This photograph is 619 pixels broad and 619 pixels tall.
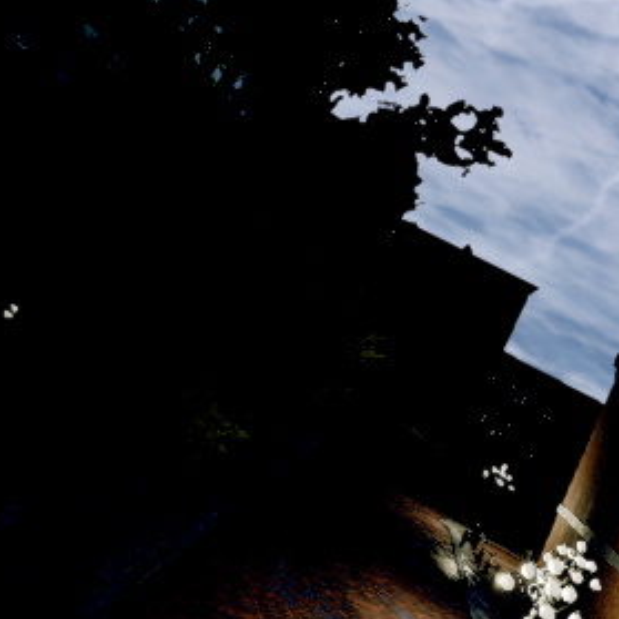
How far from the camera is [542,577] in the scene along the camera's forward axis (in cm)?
1351

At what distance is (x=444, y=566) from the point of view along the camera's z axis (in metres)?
28.1

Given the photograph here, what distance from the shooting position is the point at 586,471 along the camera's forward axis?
101 feet

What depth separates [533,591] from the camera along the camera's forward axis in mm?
13510

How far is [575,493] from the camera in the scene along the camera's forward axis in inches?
1223

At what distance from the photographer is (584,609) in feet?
81.5

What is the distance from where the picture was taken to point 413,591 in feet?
75.5

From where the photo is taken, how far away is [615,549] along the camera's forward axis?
24185 millimetres
